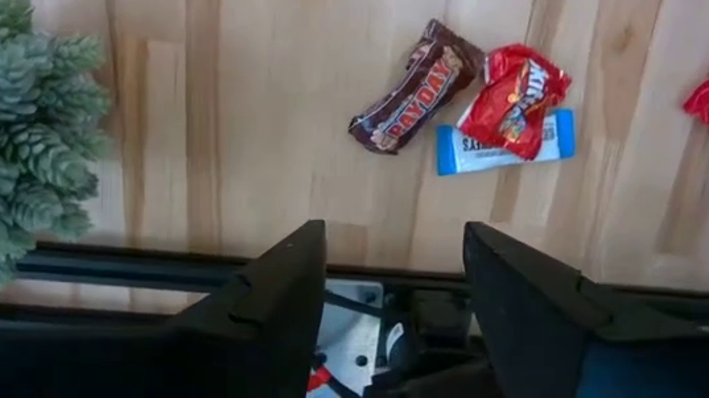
<question>If you edit the photo so the plant and the red packet seen at (526,88) trade places, would the red packet seen at (526,88) then be on the left or right of the plant?
(A) right
(B) left</question>
<answer>(B) left</answer>
<question>Imagine walking toward the camera from a point far beyond both objects along its line of sight. Which would you reach first, the plant or the red packet seen at (526,88)?
(A) the plant
(B) the red packet</question>
<answer>(B) the red packet</answer>
<question>If this photo were mirrored left-to-right, would the dark brown candy bar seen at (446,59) appear on the left or right of the plant?
(A) left
(B) right</question>
<answer>(A) left</answer>
<question>In a camera coordinate system whose z axis points into the scene, would the plant sit at a lower z than the red packet seen at (526,88)?
(A) yes
(B) no</question>
<answer>(A) yes</answer>
<question>In the camera's view, would moving the gripper a little to the left bring it sideways nearer to the dark brown candy bar?
(A) yes
(B) no</question>
<answer>(B) no</answer>
